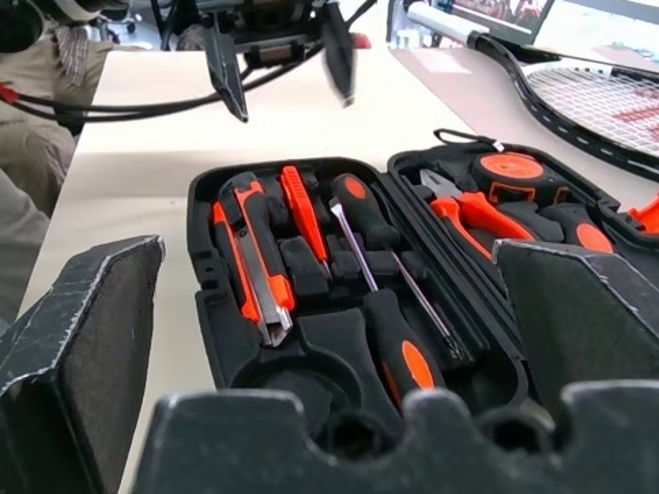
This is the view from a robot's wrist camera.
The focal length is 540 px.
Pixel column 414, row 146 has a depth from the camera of 0.507 m.
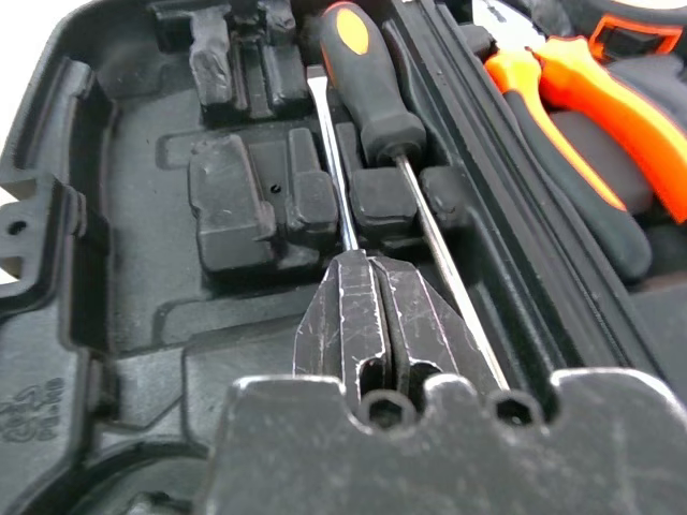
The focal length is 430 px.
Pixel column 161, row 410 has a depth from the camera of 0.100 m.
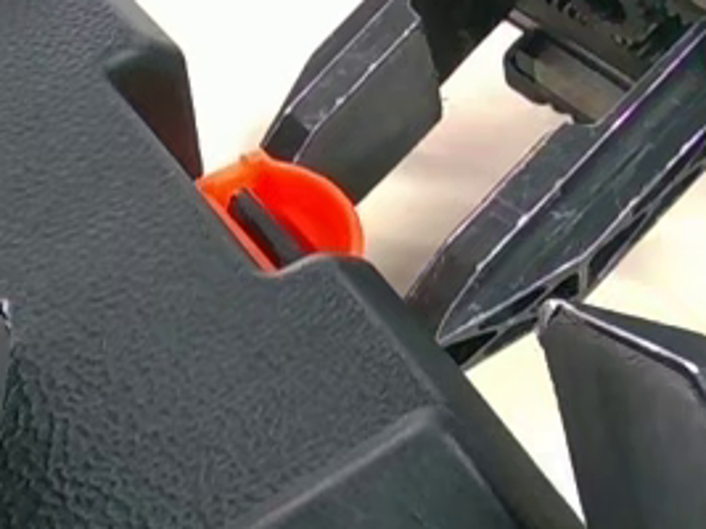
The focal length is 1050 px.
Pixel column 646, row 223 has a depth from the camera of 0.155 m.
